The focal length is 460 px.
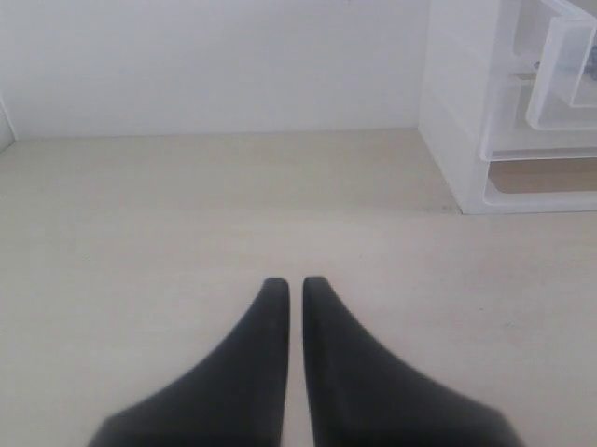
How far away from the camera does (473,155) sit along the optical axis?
1.318 ft

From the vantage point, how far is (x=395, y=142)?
0.565 meters

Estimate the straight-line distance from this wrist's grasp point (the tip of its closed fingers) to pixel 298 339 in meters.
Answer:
0.011

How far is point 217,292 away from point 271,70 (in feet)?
1.031

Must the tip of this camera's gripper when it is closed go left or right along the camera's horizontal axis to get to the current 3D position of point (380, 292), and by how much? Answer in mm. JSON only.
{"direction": "right", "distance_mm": 61}

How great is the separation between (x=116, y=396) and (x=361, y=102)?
1.421 feet

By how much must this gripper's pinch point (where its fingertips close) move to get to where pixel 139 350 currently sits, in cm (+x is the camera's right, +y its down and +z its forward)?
(-10.6, 6.6, 18.6)

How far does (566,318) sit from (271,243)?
8.90 inches

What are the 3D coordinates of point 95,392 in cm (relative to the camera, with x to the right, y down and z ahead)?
(-12.2, 11.5, 28.1)

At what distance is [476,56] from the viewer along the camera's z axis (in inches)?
15.56

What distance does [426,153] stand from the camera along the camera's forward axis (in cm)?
53.8

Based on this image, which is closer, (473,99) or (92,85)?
(473,99)

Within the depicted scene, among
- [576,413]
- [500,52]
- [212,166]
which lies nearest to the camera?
[576,413]

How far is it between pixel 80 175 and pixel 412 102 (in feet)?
1.331

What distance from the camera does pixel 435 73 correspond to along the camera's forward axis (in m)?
0.517

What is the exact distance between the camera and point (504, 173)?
47.6cm

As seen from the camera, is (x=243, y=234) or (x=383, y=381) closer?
(x=383, y=381)

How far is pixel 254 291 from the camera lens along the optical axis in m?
0.350

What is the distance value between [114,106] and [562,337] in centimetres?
53.8

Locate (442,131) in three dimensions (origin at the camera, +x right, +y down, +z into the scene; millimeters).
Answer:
(156, -76, 494)

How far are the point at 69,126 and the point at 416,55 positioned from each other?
449 mm

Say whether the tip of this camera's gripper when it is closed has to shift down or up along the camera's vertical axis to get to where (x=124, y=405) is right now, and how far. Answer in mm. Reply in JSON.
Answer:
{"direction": "down", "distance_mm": 88}

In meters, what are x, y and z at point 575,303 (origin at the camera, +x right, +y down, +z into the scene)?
(0.197, 0.071, 0.329)

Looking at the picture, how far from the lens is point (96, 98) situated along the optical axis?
582 mm

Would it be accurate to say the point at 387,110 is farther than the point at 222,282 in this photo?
Yes

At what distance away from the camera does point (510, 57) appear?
0.357 metres

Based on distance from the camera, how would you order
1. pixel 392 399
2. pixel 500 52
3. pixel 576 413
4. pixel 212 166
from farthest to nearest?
pixel 212 166
pixel 500 52
pixel 576 413
pixel 392 399
